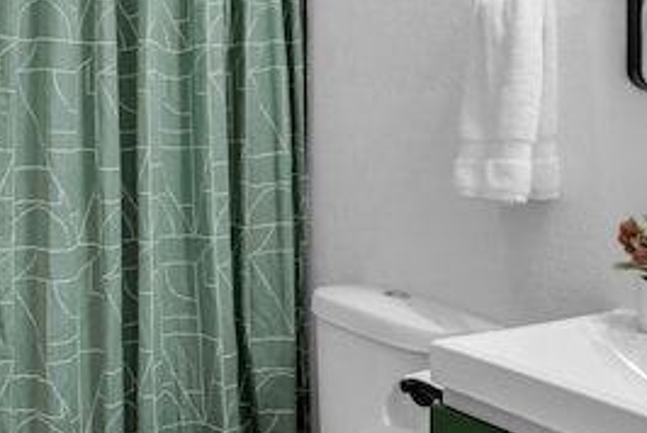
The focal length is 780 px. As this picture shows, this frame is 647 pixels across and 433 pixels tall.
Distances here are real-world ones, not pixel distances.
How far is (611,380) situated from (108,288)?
1058 mm

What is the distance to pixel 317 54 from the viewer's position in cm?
206

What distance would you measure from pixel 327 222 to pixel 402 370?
22.8 inches

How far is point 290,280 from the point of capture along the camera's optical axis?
2039 millimetres

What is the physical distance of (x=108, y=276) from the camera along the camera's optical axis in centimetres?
175

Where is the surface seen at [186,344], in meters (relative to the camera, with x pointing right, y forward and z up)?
(-0.34, 1.91, -0.31)

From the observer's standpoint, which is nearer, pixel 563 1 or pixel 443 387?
pixel 443 387

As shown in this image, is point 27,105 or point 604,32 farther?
point 27,105

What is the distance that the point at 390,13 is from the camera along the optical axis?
181 cm

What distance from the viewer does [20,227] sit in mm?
1657

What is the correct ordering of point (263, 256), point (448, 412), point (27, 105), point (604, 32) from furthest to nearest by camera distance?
point (263, 256), point (27, 105), point (604, 32), point (448, 412)

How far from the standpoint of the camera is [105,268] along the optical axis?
175cm

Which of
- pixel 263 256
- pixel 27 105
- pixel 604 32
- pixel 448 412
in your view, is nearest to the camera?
pixel 448 412

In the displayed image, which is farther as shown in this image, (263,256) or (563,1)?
(263,256)

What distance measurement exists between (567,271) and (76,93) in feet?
3.49

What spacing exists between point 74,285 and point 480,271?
34.1 inches

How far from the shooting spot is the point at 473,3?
1.60m

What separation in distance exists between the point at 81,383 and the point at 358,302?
25.5 inches

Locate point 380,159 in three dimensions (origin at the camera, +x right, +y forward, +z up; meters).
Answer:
(0.13, 1.87, 0.14)

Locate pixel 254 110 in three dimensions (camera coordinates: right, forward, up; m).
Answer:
(-0.18, 1.96, 0.27)

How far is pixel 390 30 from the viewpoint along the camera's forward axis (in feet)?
5.93

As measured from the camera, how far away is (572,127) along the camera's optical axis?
1.46 meters

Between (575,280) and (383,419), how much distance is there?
46cm
